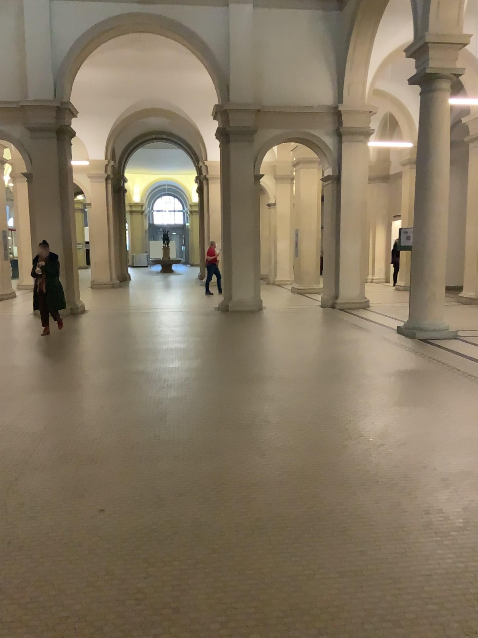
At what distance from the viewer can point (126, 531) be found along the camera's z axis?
2.89 metres

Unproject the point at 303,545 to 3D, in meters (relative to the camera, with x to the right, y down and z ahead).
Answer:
(0.34, 1.21, 2.74)

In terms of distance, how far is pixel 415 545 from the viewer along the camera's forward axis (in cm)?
274

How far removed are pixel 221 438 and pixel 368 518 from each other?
4.97ft

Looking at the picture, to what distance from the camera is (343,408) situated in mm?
4902

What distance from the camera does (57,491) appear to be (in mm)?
3361

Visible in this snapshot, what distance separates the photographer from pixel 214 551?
2.70 meters

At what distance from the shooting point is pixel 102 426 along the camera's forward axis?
4.51 m

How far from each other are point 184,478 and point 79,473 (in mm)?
727

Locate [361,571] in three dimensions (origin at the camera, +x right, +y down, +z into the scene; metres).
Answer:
(0.59, 1.24, 2.53)

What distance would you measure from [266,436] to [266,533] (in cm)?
144

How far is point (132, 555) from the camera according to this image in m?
2.66

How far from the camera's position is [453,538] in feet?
9.24

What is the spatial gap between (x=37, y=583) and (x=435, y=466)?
2633 mm

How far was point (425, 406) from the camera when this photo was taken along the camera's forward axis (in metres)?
4.93

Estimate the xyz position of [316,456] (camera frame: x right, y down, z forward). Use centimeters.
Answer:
(57, 106, 389)
